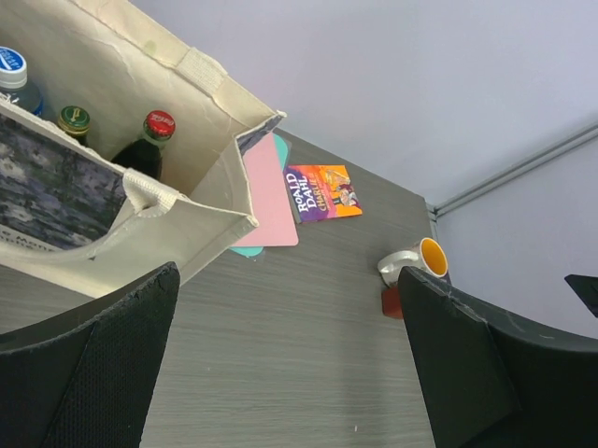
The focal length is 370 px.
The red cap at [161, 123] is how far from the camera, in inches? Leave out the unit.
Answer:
14
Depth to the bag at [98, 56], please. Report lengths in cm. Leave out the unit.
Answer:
33
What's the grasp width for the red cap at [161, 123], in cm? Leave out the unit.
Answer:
3
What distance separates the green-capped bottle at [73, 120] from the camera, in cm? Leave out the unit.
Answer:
36
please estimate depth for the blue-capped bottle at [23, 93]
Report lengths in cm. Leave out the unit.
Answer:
35
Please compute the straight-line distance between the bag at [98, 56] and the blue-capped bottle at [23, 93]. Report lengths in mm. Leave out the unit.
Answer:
87
